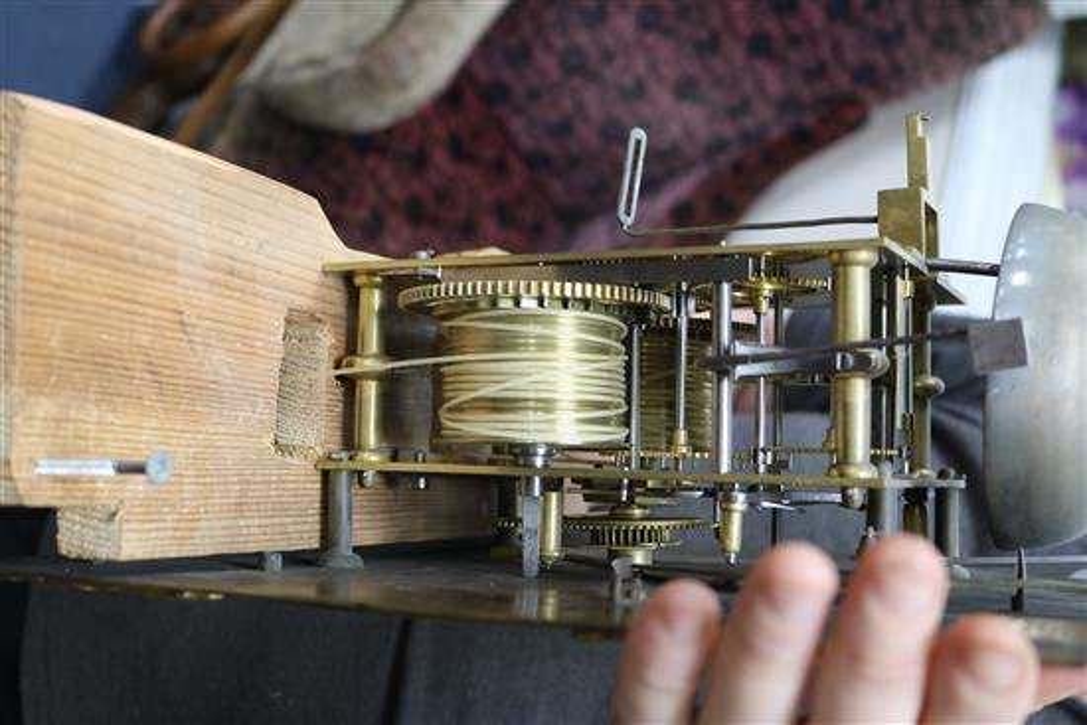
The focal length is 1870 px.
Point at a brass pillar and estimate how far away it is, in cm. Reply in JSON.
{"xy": [852, 384], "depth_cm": 49.9}
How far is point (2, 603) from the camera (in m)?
0.666
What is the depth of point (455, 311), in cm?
53.8
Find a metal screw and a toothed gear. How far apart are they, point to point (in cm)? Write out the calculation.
Metal screw: at (109, 467), depth ≈ 48.4 cm
Toothed gear: at (530, 293), depth ≈ 51.8 cm
Difference across the image ≈ 11.9 cm
Depth difference = 51.8 - 48.4 = 3.4 cm
Distance = √(difference across the image² + depth difference²) = √(11.9² + 3.4²) = 12.4 cm
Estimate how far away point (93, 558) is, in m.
0.495
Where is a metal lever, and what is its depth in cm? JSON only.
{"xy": [979, 334], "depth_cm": 47.2}
